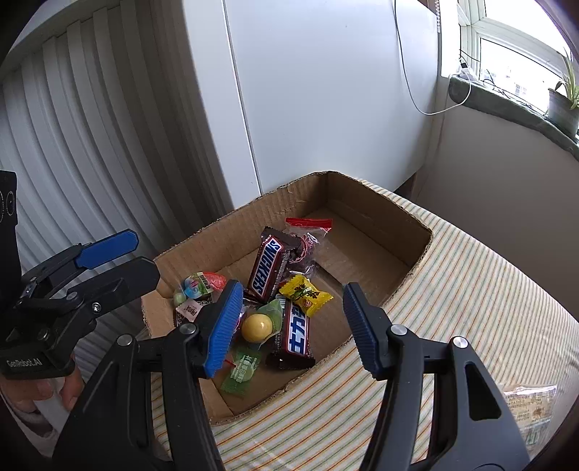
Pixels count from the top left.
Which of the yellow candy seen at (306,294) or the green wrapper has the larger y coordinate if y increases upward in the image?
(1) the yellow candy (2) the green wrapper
(1)
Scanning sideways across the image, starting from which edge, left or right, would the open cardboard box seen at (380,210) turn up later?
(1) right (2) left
(2)
